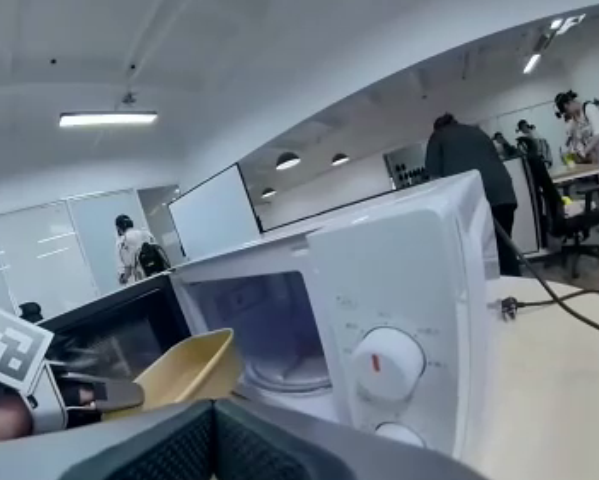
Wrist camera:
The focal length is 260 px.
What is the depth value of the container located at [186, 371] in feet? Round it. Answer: 1
